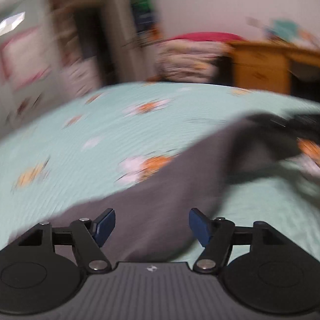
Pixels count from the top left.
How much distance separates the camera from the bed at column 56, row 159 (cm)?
Estimated at 45.1 centimetres.

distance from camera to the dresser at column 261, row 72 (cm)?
101.8 centimetres or so.

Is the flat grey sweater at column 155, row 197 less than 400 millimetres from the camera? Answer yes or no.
Yes

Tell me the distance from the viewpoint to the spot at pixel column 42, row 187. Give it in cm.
The camera is 35.2 centimetres from the spot at pixel column 42, row 187.

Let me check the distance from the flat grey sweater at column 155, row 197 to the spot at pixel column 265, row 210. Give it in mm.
approx 148 millimetres

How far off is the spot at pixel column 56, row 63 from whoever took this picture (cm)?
164.2 centimetres or so.

